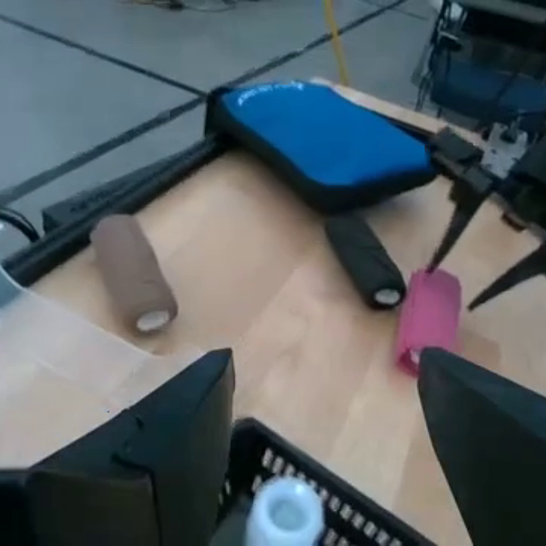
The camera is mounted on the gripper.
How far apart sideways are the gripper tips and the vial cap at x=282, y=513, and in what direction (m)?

0.011 metres to the left

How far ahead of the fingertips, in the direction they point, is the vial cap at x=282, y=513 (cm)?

approx. 7.0 centimetres

